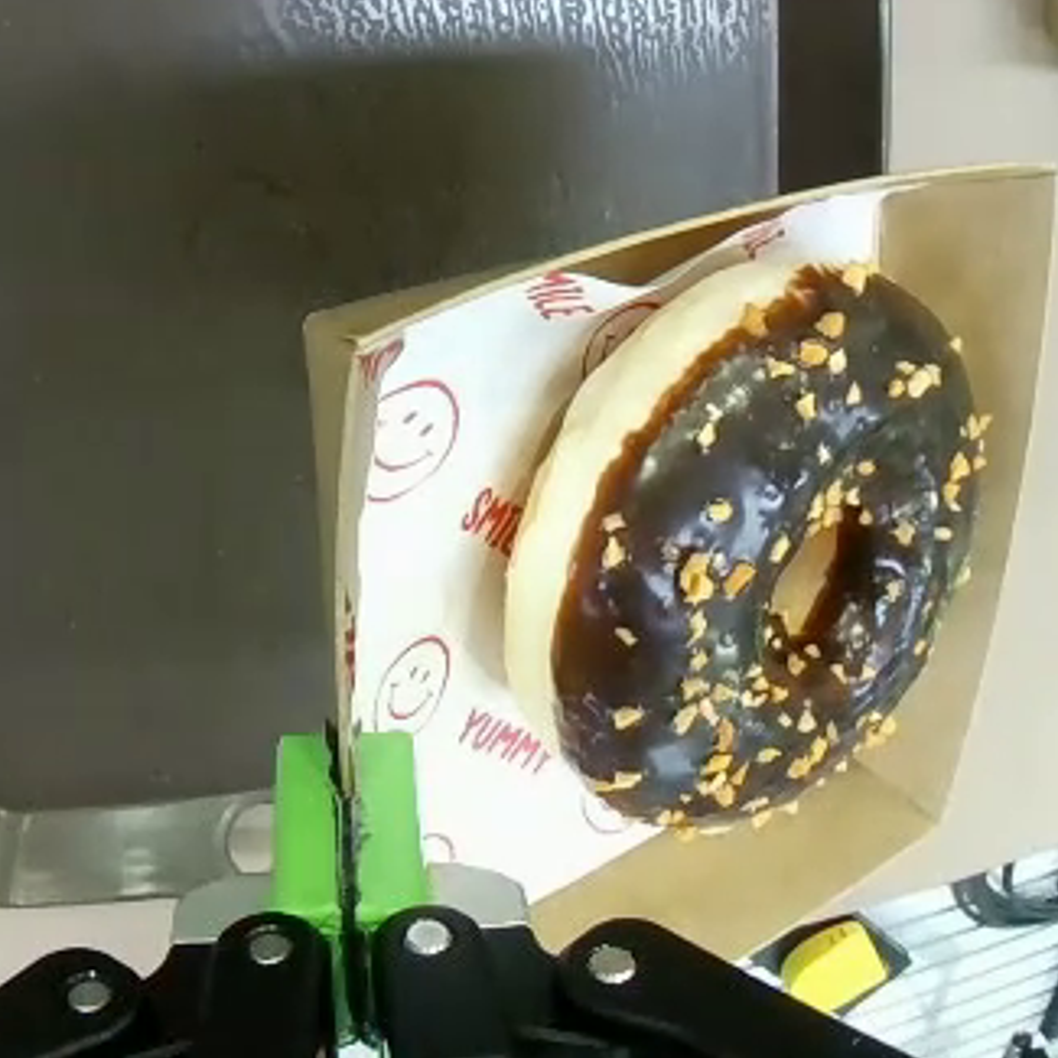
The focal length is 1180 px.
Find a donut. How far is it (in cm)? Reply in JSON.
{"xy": [747, 532], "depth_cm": 15.4}
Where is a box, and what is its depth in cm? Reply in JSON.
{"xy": [961, 239], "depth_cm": 17.5}
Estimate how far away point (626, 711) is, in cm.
15.7
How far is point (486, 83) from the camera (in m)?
0.272
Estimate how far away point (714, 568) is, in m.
0.153
